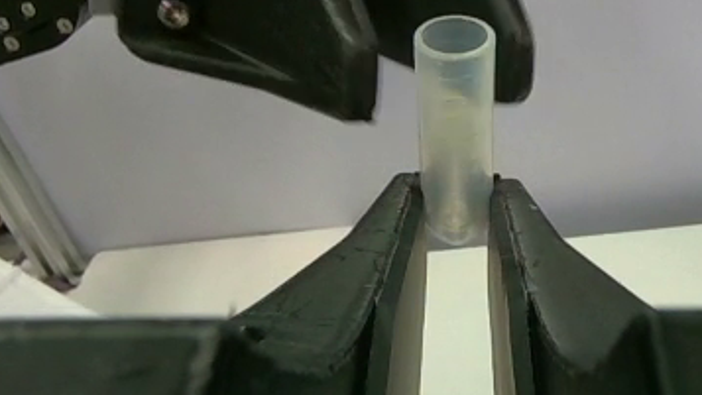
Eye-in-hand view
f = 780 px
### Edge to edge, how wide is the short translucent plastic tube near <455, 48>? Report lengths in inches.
around 0.5 in

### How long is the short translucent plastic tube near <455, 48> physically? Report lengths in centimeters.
around 4.0 cm

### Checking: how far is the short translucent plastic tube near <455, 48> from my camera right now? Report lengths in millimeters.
around 126 mm

